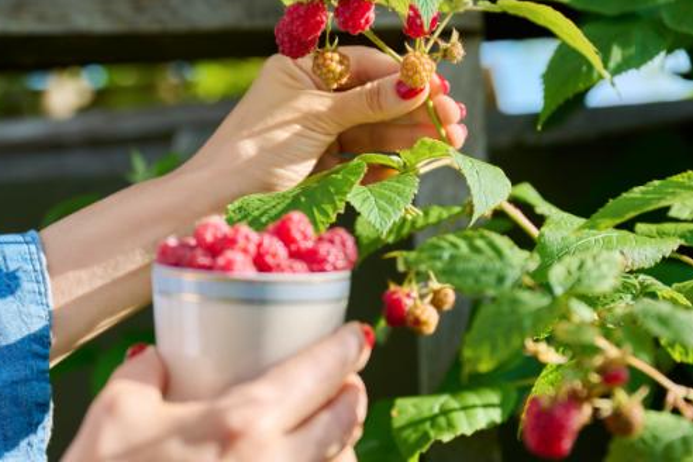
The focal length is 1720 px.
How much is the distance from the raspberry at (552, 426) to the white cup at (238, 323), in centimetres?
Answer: ~12.8 cm
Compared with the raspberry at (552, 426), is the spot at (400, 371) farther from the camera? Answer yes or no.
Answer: yes
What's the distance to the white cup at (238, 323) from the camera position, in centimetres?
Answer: ~64.9 cm
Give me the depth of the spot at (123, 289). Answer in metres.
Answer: ~0.881 m
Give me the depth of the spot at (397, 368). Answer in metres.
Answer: ~1.464 m
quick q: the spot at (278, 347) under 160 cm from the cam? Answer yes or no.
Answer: yes
